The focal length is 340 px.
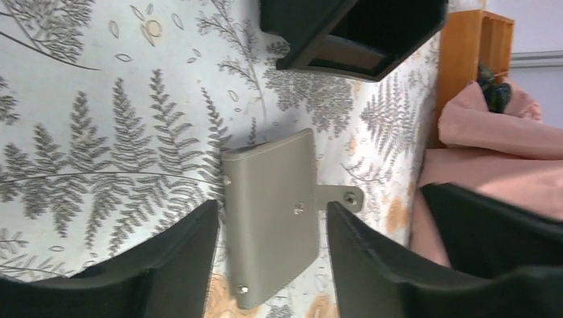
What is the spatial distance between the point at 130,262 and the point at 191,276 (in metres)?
0.028

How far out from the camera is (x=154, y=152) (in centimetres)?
17.2

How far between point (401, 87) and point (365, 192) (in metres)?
0.132

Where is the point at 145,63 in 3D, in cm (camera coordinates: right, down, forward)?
(-6.5, -4.5, 16.2)

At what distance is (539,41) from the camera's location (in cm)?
75.3

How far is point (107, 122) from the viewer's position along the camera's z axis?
6.01 inches

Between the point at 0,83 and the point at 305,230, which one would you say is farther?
the point at 305,230

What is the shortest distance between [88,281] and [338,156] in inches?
10.26

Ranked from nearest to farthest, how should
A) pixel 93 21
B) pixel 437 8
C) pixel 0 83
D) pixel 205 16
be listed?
pixel 0 83 < pixel 93 21 < pixel 205 16 < pixel 437 8

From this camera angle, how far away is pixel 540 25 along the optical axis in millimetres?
715

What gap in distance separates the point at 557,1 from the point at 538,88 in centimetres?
20.2

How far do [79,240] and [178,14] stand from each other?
11.7cm

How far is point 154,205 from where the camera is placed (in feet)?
0.577

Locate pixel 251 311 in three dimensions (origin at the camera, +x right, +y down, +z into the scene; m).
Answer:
(-0.022, 0.110, 0.246)

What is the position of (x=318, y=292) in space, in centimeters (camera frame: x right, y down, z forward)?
(3.4, 12.2, 31.3)

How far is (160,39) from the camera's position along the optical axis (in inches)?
6.57

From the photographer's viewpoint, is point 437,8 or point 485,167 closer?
point 437,8

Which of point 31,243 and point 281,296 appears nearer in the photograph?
point 31,243

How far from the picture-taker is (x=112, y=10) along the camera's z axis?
5.84 inches

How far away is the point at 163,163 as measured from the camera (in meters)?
0.177

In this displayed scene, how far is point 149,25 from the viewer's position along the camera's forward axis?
16.2 cm

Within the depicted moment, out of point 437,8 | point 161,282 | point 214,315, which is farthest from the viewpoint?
point 437,8

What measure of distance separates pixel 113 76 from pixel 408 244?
1.473 ft
